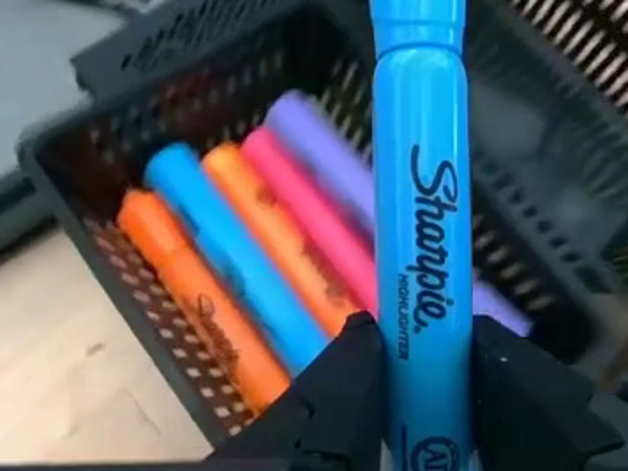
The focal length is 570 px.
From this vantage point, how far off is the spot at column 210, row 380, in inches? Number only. 7
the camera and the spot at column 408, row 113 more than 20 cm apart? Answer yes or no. no
